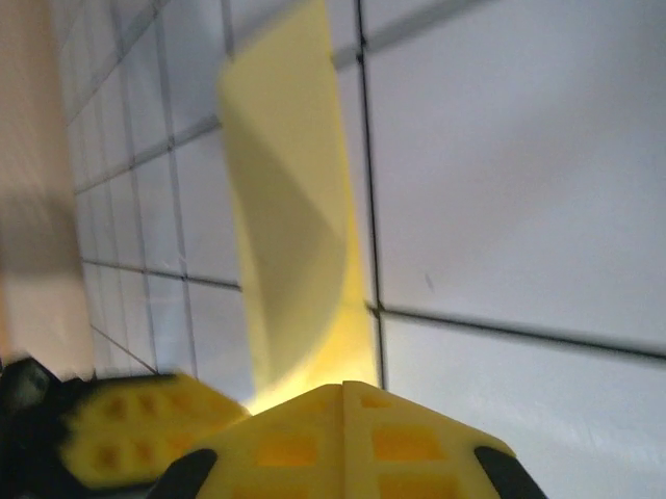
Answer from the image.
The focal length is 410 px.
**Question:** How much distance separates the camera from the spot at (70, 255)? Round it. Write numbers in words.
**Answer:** sixty-seven centimetres

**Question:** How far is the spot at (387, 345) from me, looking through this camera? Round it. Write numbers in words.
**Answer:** sixteen centimetres

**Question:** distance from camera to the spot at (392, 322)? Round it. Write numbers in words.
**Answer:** sixteen centimetres

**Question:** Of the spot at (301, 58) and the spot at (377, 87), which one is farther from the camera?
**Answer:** the spot at (301, 58)

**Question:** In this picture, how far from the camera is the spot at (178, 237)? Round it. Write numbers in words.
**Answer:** thirty-two centimetres

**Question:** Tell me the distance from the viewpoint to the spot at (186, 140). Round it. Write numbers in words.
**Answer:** twenty-eight centimetres

